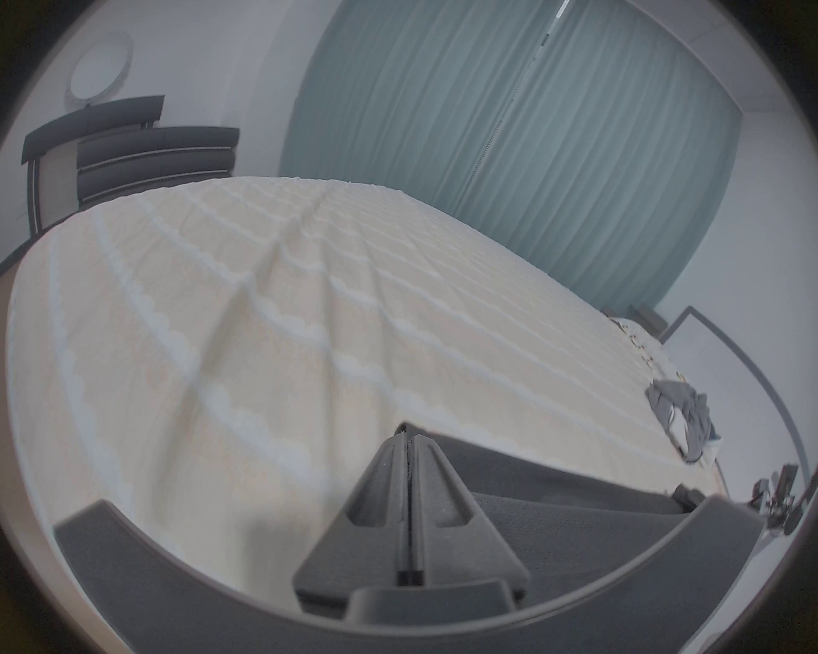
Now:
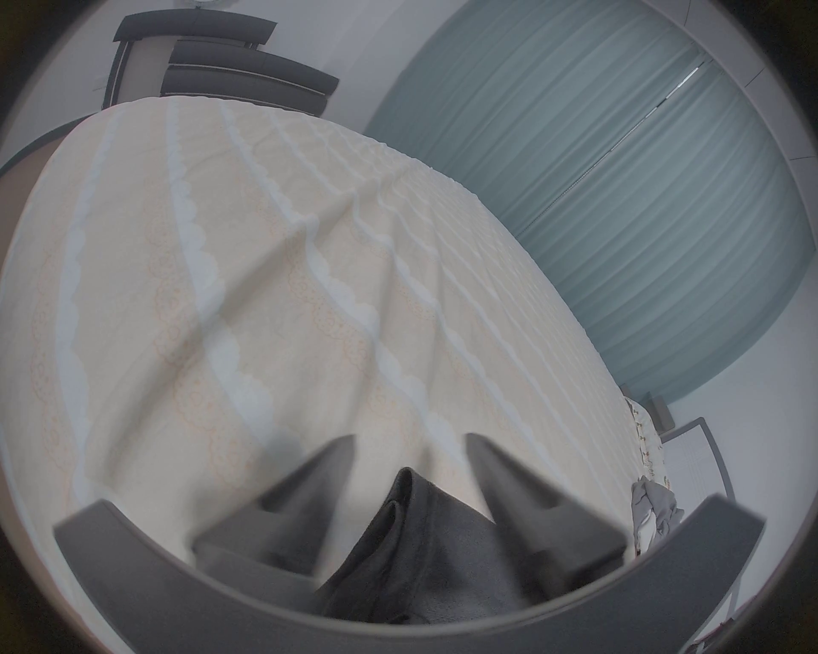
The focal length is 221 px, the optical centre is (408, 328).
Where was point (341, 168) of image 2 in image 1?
[262, 218]
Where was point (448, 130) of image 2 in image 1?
[355, 139]
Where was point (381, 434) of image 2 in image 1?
[357, 418]
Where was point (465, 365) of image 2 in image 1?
[420, 342]
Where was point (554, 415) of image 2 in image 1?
[527, 357]
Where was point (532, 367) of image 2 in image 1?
[491, 323]
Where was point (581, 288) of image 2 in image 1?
[529, 237]
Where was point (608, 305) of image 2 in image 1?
[559, 242]
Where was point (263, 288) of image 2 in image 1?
[230, 342]
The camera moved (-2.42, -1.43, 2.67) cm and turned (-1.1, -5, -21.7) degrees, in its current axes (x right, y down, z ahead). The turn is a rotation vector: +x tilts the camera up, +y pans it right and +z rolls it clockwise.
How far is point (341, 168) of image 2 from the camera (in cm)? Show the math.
In image 1: (262, 218)
Lens distortion: too large to triangulate
Estimated depth ≈ 25.3 cm
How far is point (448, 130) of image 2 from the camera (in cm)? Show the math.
In image 1: (355, 139)
Lens distortion: too large to triangulate
Estimated depth ≈ 125.5 cm
